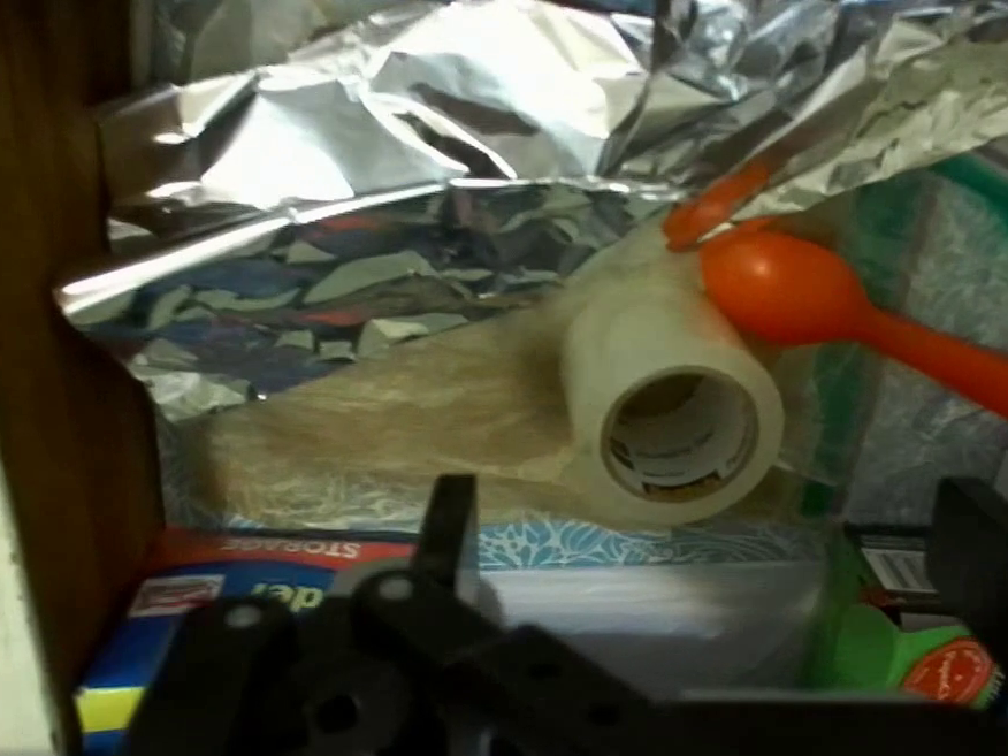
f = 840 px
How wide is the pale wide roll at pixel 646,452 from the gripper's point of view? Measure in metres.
0.056 metres.
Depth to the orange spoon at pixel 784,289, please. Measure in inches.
10.0 inches.
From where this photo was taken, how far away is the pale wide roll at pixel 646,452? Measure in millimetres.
257 millimetres.
